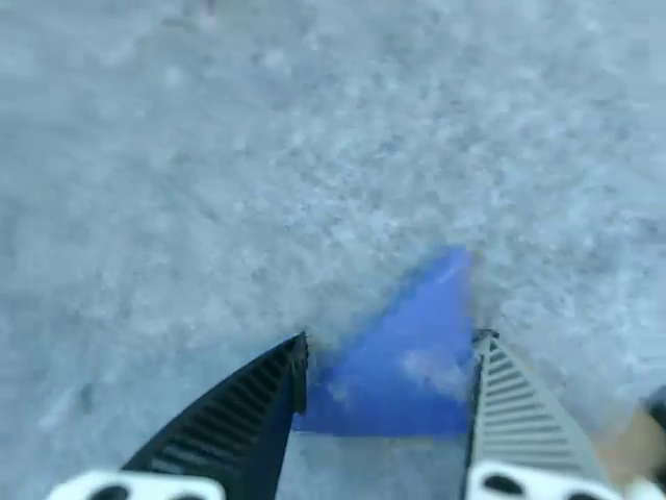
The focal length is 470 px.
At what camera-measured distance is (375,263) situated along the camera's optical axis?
11.6 cm

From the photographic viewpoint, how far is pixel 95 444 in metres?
0.143

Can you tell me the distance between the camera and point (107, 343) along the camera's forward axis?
0.422ft

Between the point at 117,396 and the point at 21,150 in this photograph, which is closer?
the point at 21,150

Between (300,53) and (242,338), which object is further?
(242,338)

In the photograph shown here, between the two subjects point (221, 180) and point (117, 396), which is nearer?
point (221, 180)

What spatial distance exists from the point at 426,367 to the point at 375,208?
40mm

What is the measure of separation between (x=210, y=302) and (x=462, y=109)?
0.077 m

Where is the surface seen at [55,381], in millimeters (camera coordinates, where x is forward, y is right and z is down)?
(134, -79, 37)

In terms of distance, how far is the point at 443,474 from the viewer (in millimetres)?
137

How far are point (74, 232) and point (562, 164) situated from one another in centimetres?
11.6

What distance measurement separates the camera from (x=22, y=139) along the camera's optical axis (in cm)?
10.7

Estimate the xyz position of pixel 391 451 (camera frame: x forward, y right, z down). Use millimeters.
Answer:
(136, 17, 58)

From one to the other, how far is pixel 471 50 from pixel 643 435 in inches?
4.61

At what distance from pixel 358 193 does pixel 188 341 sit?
6.2 centimetres

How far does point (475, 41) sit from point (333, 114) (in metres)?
0.032

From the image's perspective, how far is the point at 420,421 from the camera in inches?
4.66

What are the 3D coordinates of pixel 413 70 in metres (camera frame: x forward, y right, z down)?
(0.099, 0.017, -0.038)

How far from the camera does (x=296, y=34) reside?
0.097 m

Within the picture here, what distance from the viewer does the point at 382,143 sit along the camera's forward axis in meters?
0.105

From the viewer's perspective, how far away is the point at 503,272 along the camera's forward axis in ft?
0.380
